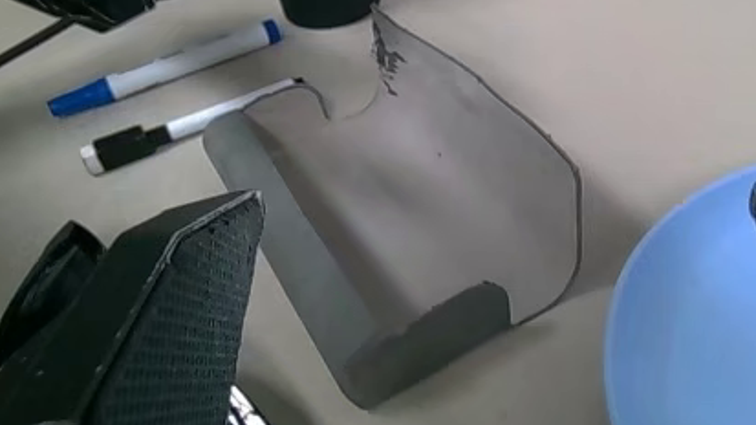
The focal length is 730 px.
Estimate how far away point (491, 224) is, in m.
0.281
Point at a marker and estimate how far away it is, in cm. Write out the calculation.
Location: (202, 55)
Edges: (50, 110), (279, 29)
Size in pixels = √((279 − 50)² + (110 − 29)²) = 243 px
Actual size ≈ 12.9 cm
Depth = focal length × actual size ÷ size in pixels = 730 × 12.9 ÷ 243 = 38.8 cm
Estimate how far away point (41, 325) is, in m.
0.262
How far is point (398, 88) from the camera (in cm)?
34.9
